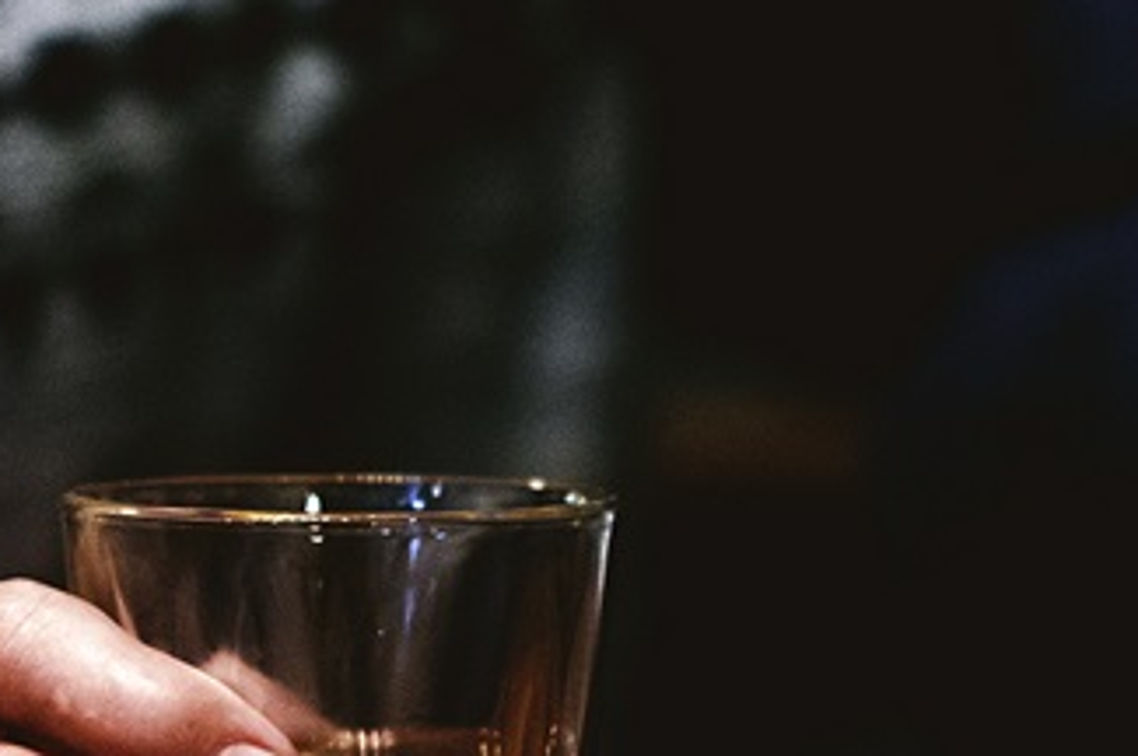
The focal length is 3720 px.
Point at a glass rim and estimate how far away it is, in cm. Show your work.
Position in the image: (306, 498)
Edges: (61, 498), (614, 498)
Span in the image = 614 − 61 = 553 px
Physical span ≈ 8.6 cm
Depth = focal length × physical span / span in the image = 3720 × 8.6 / 553 = 57.9 cm
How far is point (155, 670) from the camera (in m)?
0.529
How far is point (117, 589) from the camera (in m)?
0.553
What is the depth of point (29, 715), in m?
0.546
